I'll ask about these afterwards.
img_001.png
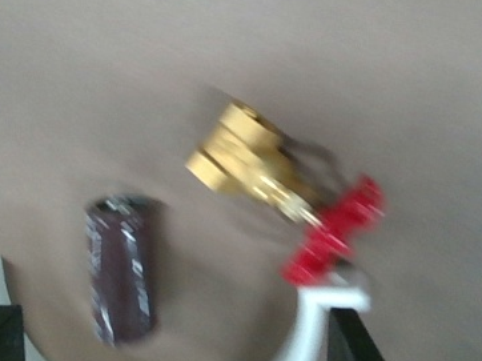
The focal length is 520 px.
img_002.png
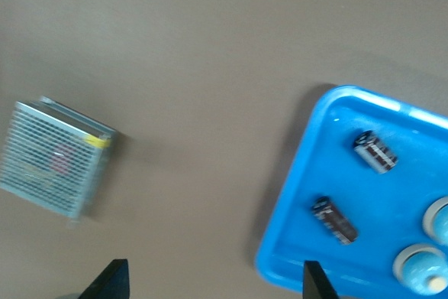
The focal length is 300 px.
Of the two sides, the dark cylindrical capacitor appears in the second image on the right.
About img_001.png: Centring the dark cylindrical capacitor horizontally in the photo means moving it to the right.
